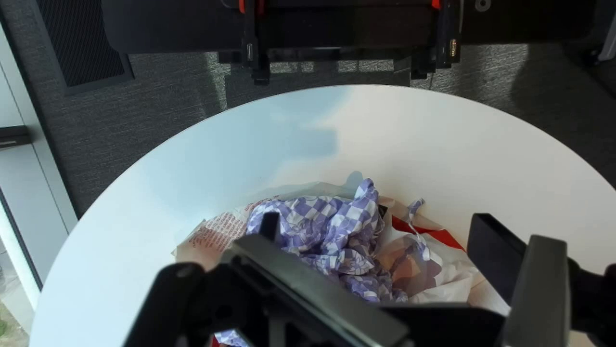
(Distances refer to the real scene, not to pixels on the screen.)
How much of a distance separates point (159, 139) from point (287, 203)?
1.032 meters

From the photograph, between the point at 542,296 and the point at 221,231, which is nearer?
the point at 542,296

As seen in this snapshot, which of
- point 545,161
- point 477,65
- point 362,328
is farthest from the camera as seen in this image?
point 477,65

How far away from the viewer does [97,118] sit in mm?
1264

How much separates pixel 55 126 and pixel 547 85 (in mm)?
1695

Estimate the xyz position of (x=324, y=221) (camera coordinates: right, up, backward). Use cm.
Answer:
(1.8, -5.1, -38.7)

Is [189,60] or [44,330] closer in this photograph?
[44,330]

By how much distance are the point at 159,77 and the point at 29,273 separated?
92.4 cm

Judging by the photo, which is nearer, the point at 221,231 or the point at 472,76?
the point at 221,231

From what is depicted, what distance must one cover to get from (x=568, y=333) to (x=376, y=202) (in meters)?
0.313

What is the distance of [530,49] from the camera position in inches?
44.15

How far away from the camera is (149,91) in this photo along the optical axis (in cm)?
123.2

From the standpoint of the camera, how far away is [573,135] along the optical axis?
1.179m

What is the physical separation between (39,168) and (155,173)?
114.7cm

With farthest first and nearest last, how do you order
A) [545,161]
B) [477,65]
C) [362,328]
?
[477,65]
[545,161]
[362,328]

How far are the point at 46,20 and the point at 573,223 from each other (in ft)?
5.041

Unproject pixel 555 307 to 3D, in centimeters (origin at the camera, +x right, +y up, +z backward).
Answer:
(6.0, -3.2, -8.6)

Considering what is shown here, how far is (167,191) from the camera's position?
0.482 m

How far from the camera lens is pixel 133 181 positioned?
48.1 centimetres

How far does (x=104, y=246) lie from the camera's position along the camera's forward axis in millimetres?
508

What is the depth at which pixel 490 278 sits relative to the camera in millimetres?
144

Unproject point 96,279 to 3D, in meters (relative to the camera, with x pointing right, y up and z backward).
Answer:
(-0.313, -0.153, -0.521)

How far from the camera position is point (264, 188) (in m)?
0.470
